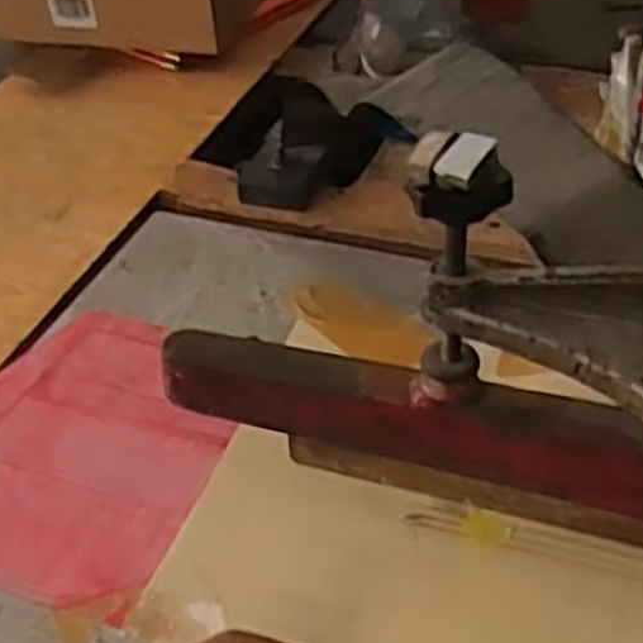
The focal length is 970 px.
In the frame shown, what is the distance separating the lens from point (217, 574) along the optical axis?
16.99 inches

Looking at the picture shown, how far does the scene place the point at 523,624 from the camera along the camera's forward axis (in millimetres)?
408

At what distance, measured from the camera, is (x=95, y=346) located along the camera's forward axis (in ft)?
1.851

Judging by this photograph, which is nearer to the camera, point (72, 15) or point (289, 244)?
point (289, 244)

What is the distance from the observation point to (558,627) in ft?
1.336

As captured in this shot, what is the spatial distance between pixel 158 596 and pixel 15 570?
70 mm

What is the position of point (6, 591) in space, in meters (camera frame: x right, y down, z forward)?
(-0.141, 0.121, 0.428)

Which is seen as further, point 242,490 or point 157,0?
point 157,0

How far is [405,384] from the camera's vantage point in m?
0.400

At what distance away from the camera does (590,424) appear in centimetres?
37.3

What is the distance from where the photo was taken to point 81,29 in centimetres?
84.2

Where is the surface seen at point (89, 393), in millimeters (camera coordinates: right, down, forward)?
(-128, 40, 532)

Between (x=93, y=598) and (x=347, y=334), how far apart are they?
0.718 ft

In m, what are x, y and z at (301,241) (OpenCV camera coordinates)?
(-0.013, -0.052, 0.638)

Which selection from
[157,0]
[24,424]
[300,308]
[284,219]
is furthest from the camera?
[157,0]

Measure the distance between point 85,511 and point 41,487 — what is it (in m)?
0.031

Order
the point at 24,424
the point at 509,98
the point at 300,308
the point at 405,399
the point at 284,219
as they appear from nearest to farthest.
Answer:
the point at 405,399
the point at 509,98
the point at 24,424
the point at 300,308
the point at 284,219

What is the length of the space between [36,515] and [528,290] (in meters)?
0.263

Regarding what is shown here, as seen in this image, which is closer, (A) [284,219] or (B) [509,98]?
(B) [509,98]

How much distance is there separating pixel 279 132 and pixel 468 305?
15.19 inches

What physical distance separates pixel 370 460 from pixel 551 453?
0.279ft

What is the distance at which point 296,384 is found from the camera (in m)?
0.421

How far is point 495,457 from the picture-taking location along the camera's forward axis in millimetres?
389
